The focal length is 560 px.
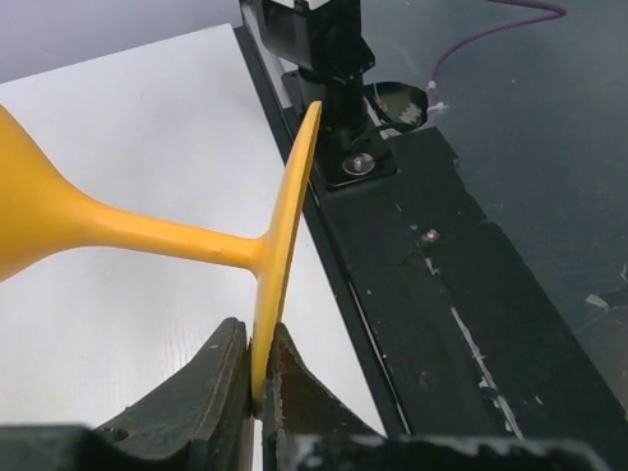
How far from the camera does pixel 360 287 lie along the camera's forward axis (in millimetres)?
445

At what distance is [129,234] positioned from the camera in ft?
0.421

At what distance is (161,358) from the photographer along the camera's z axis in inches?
16.50

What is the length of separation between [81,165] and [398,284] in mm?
366

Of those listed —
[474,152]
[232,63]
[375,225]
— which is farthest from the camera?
[232,63]

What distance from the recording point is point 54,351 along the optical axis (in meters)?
0.430

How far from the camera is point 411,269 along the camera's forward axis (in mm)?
452

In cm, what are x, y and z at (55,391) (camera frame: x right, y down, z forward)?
(-19.9, 12.0, 40.7)

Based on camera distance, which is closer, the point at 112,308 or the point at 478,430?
the point at 478,430

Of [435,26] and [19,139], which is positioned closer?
[19,139]

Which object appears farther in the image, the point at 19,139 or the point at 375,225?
the point at 375,225

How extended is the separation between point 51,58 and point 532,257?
0.654 m

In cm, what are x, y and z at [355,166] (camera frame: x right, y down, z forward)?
(3.8, -6.4, 52.9)

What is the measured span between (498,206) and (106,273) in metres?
0.348

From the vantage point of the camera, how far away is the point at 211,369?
102mm

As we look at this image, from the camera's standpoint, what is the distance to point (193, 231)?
0.131 meters

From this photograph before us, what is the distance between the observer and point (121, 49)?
2.492ft

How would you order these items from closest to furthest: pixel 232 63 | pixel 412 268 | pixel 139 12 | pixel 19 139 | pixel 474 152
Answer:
pixel 19 139 → pixel 412 268 → pixel 474 152 → pixel 232 63 → pixel 139 12

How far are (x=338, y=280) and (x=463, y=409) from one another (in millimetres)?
140

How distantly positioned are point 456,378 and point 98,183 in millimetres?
398

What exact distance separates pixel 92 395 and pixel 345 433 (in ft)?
1.251

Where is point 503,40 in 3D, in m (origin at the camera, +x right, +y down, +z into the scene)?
(0.214, -0.221, 0.656)

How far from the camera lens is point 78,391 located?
40.5cm
